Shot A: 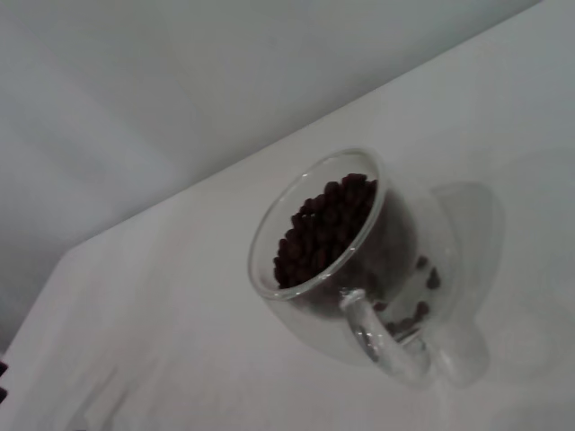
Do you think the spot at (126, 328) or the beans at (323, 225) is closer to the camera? the beans at (323, 225)
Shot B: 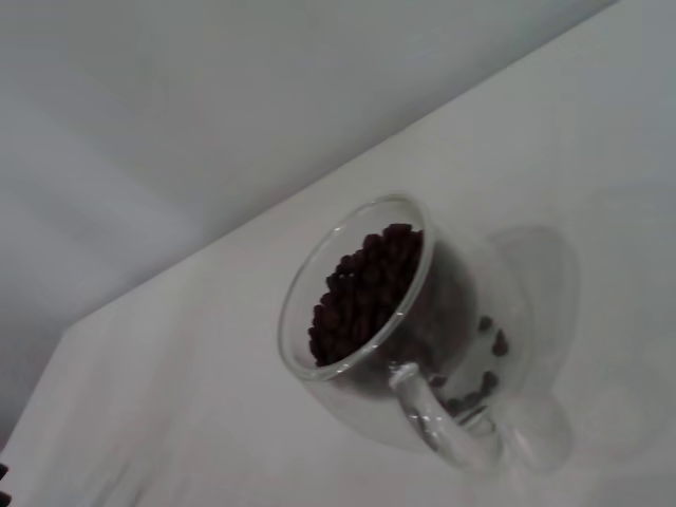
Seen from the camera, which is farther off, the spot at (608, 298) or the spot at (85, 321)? the spot at (85, 321)
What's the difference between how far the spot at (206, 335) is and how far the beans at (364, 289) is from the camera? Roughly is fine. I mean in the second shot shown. 265 mm
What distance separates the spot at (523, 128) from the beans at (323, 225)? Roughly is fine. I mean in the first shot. 135 mm
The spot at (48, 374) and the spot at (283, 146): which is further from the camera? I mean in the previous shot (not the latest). the spot at (48, 374)
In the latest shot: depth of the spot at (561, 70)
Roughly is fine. 385 mm
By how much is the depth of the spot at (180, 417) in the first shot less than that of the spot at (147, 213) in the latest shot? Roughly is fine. 255 mm
